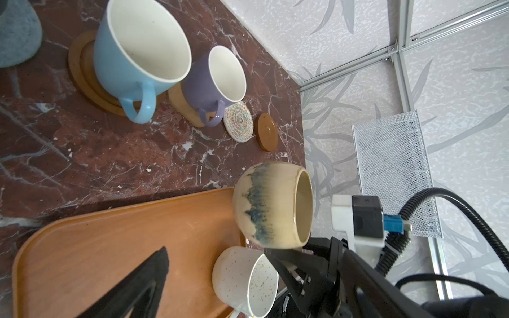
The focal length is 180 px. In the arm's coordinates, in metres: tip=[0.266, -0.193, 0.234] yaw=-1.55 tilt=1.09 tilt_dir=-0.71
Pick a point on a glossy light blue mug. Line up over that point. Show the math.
Glossy light blue mug: pixel (135, 82)
Going straight down, the gripper lands at: (110, 231)
Gap right in the image: about -0.027 m (measured parallel to the ground, though from here the point appears right of the landing spot)
Gap up in the image: about 0.146 m
Image right, in the arm's axes = (cos(yaw), sin(yaw)) = (cos(-1.55), sin(-1.55)) = (0.021, -1.000)
Image up, in the arm's axes = (-sin(yaw), cos(yaw)) = (1.000, 0.021)
Move = gap right * image right + gap up * image up = -0.027 * (0.021, -1.000) + 0.146 * (1.000, 0.021) = (0.145, 0.030) m
Goal = tip + move = (0.266, -0.193) + (0.145, 0.030) = (0.411, -0.163) m
Distance to move = sqrt(0.145^2 + 0.030^2) = 0.148 m
Lined up before the move (within 0.02 m)? 0.148 >= 0.02, so no
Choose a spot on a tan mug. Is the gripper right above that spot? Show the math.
Tan mug: pixel (273, 193)
Going straight down, the gripper lands at: (110, 231)
Gap right in the image: about 0.081 m
Gap up in the image: about 0.038 m
Image right, in the arm's axes = (cos(yaw), sin(yaw)) = (cos(-1.55), sin(-1.55)) = (0.021, -1.000)
Image up, in the arm's axes = (-sin(yaw), cos(yaw)) = (1.000, 0.021)
Move = gap right * image right + gap up * image up = 0.081 * (0.021, -1.000) + 0.038 * (1.000, 0.021) = (0.040, -0.080) m
Goal = tip + move = (0.266, -0.193) + (0.040, -0.080) = (0.306, -0.273) m
Distance to move = sqrt(0.040^2 + (-0.080)^2) = 0.089 m
Lined up (within 0.02 m)? 0.089 >= 0.02, so no
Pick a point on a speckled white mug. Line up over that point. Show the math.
Speckled white mug: pixel (244, 274)
Going straight down, the gripper lands at: (110, 231)
Gap right in the image: about 0.159 m
Gap up in the image: about -0.068 m
Image right, in the arm's axes = (cos(yaw), sin(yaw)) = (cos(-1.55), sin(-1.55)) = (0.021, -1.000)
Image up, in the arm's axes = (-sin(yaw), cos(yaw)) = (1.000, 0.021)
Move = gap right * image right + gap up * image up = 0.159 * (0.021, -1.000) + (-0.068) * (1.000, 0.021) = (-0.065, -0.160) m
Goal = tip + move = (0.266, -0.193) + (-0.065, -0.160) = (0.201, -0.353) m
Distance to move = sqrt((-0.065)^2 + (-0.160)^2) = 0.173 m
Lined up before the move (within 0.02 m)? 0.173 >= 0.02, so no
